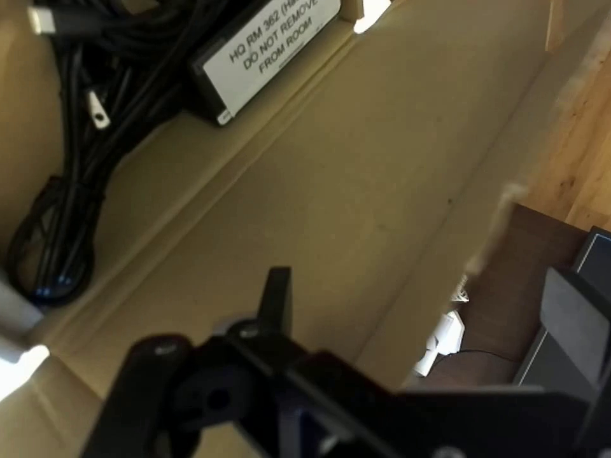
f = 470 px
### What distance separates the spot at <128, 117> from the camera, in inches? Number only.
8.4

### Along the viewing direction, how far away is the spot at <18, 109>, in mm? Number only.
195

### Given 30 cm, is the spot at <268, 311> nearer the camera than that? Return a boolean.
true

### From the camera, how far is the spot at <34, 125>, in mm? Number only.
204

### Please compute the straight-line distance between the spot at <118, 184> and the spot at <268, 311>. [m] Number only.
0.150

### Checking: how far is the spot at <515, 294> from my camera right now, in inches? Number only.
49.3

